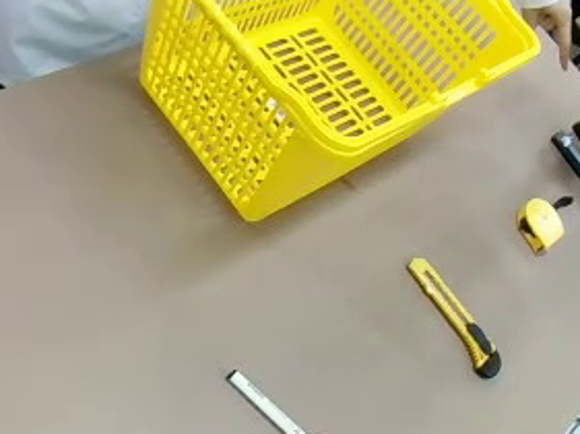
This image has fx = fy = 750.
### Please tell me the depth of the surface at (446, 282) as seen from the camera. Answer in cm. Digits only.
77.9

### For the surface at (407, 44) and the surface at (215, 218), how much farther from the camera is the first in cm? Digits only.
14.1

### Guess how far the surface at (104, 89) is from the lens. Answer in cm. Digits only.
70.1

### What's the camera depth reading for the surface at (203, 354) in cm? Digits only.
61.4

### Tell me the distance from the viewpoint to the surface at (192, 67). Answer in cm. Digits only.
62.3

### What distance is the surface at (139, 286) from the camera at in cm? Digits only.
61.8

